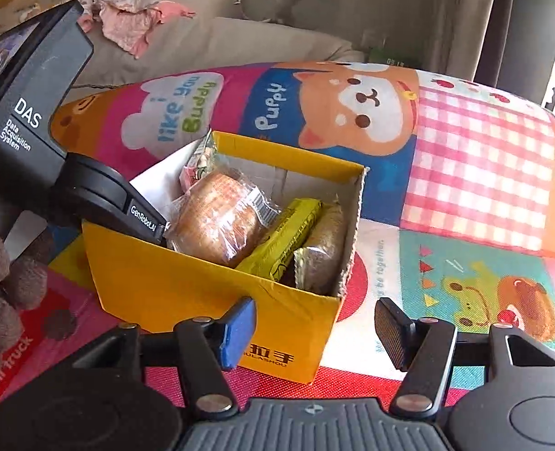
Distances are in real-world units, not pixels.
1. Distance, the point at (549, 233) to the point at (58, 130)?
70.4 centimetres
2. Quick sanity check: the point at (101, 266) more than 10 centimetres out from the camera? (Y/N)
Y
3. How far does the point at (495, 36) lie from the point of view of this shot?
54.6 centimetres
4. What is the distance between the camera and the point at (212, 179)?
26.3 centimetres
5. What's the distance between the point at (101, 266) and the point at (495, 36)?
80.9 centimetres
